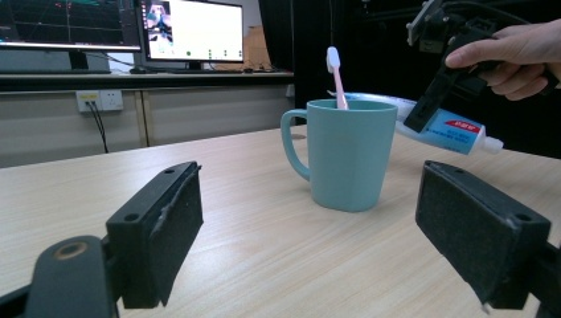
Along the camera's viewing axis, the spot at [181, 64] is 1.8 m out.
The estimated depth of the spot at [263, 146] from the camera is 0.5 m.
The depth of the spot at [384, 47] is 1.2 m.
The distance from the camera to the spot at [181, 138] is 1.5 m.
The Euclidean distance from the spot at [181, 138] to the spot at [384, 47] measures 1.1 m.
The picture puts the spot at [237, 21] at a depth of 1.8 m.
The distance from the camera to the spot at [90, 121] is 1.2 m.
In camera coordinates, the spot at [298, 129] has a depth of 0.6 m.
